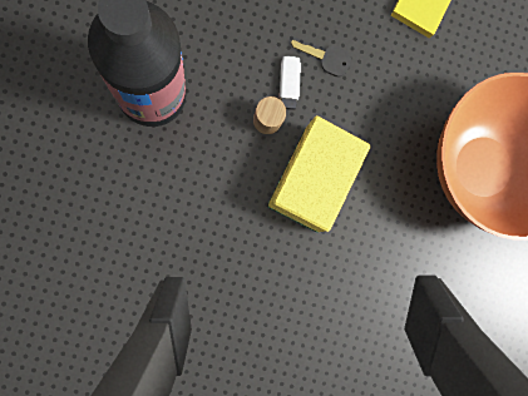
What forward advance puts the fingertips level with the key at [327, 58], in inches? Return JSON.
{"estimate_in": 12.8}
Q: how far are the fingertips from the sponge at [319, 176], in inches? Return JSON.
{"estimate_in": 9.5}
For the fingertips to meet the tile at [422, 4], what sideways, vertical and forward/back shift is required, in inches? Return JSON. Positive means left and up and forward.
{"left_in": -5.6, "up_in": 3.2, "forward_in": 14.3}
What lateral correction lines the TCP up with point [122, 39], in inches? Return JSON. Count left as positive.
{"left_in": 3.9}
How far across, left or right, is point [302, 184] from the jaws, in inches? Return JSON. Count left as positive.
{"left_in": -0.9}
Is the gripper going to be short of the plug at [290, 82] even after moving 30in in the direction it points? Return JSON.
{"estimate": false}
